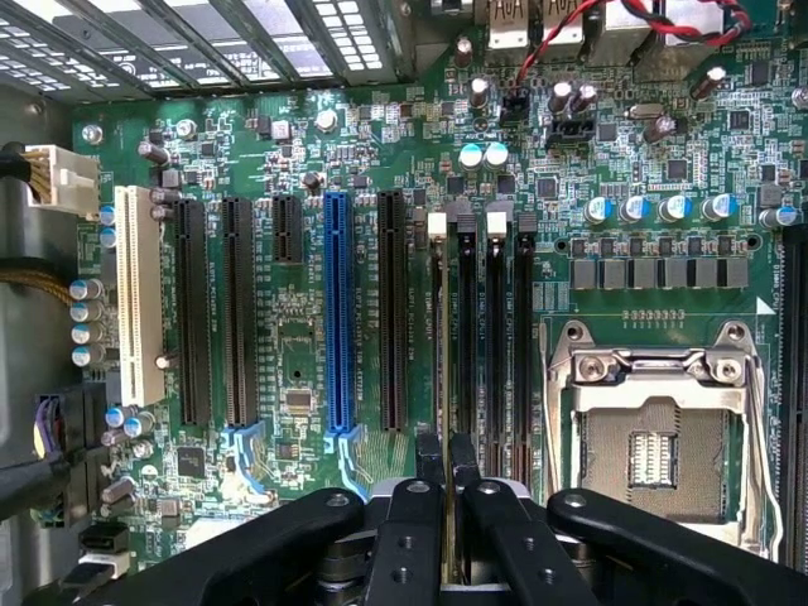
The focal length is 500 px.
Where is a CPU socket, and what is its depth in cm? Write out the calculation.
Location: (649, 442)
Edge pixels: (547, 438), (765, 438)
Apparent span = 765 − 547 = 218 px
Actual span ≈ 7.5 cm
Distance from the camera = focal length × actual span ÷ apparent span = 500 × 7.5 ÷ 218 = 17.2 cm
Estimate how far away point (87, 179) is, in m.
0.195
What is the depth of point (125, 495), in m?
0.207
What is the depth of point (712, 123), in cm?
17.5
